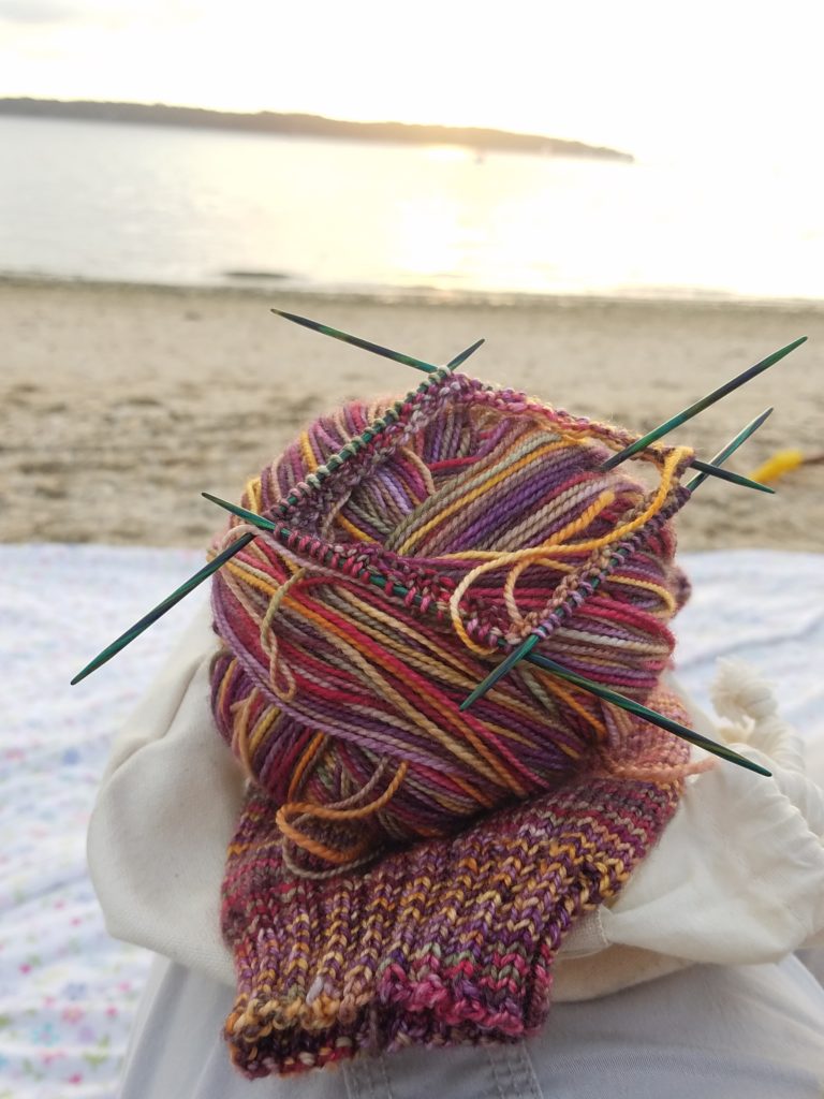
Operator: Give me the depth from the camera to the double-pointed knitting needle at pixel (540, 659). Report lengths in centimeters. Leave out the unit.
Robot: 29.5
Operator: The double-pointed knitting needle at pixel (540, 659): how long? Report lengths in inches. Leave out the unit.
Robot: 5.7
